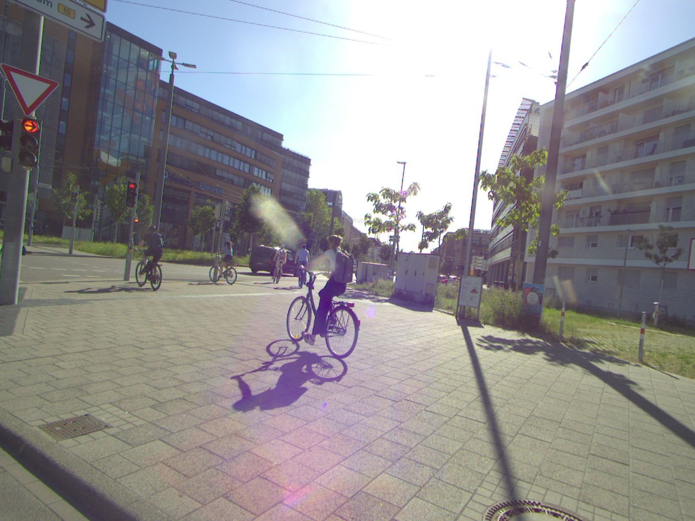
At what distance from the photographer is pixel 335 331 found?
618 centimetres

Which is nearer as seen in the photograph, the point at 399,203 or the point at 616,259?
the point at 399,203

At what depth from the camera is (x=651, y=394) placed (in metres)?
5.61

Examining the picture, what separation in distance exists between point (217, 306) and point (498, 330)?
692 centimetres

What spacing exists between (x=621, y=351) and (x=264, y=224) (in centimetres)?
3158

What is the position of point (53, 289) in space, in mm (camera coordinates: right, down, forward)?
(-7049, 682, 10749)

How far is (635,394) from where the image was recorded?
18.1ft

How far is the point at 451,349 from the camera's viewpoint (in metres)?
7.55

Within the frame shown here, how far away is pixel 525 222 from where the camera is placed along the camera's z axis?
16.2 metres

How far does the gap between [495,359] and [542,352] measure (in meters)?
1.73

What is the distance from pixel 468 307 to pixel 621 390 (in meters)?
7.01

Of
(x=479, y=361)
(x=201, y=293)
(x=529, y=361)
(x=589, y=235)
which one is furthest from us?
(x=589, y=235)

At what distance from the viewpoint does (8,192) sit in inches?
2150

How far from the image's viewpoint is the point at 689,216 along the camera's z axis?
3130 centimetres

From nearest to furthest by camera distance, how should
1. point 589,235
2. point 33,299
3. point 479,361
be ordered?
point 479,361, point 33,299, point 589,235

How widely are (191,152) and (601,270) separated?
2638 inches

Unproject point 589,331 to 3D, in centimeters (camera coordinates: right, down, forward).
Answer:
(772, 218, 1319)

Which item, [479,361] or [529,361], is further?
[529,361]

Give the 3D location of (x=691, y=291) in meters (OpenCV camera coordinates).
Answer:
(26.15, 2.24, 30.99)

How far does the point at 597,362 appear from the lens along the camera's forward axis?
24.7 feet

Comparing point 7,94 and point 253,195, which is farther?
point 253,195

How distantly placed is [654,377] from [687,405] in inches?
67.4

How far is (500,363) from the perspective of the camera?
22.1 ft
